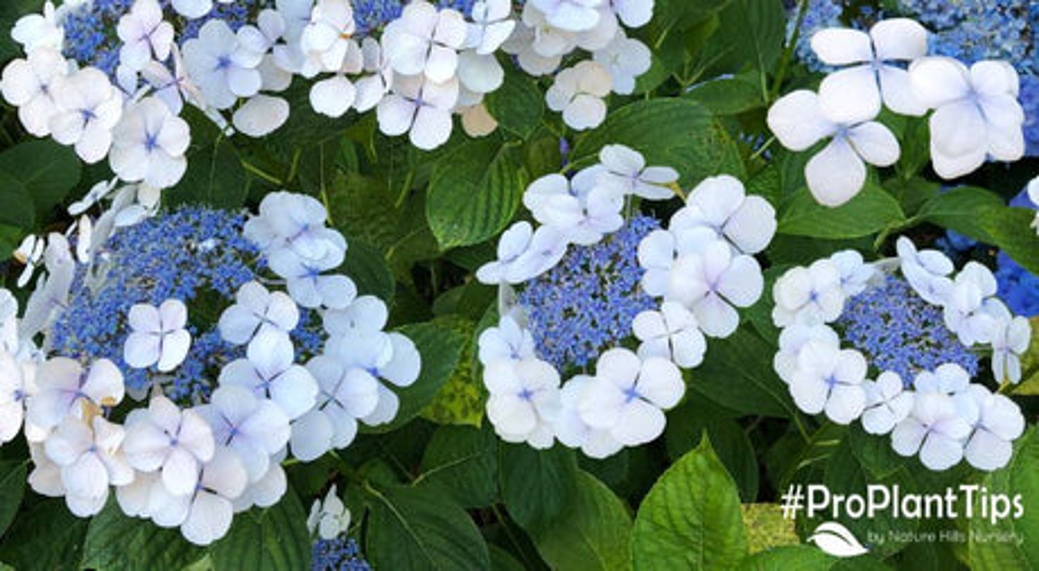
(1) So how far is the white hydrangea bloom at (839,152) from the spot at pixel (204,488) in inches? Roughly is fine. Return JSON.
Solution: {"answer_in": 11}
(2) Any idea how far the green leaf at (667,138) is from the lacecap hydrangea flower head at (615,301) in inches? Roughly is fine. Return JSON.
Solution: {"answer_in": 6}
(3) What's the z-distance of the green leaf at (667,138) from the camera in inches? Roughly is fine. Return JSON.
Solution: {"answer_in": 35}
